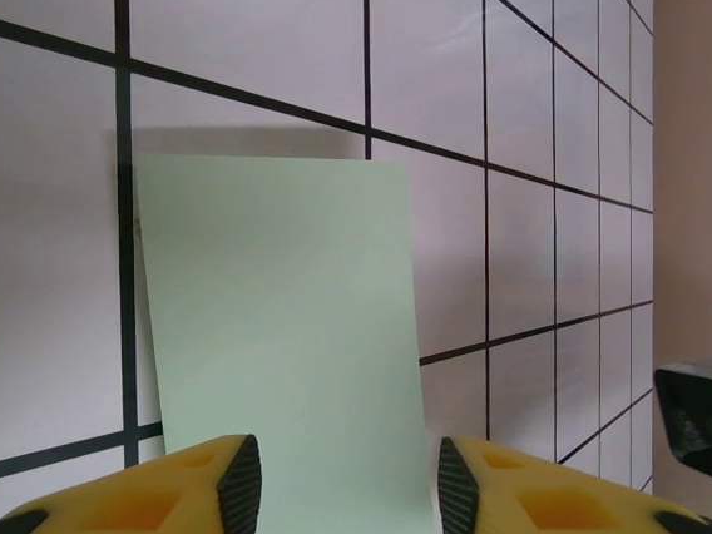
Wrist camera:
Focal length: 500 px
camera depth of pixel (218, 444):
8.4 centimeters
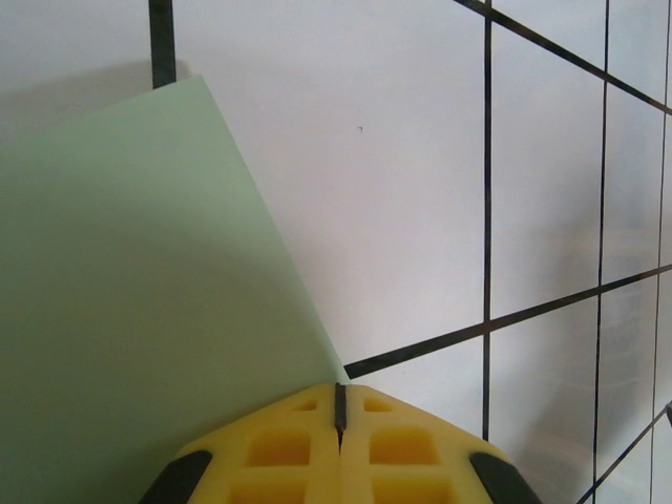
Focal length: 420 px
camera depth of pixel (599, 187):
19.3 centimeters
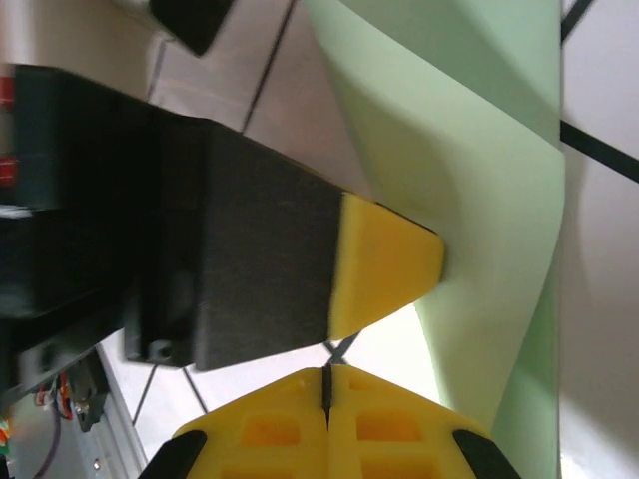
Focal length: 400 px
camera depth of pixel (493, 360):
10.8 centimeters
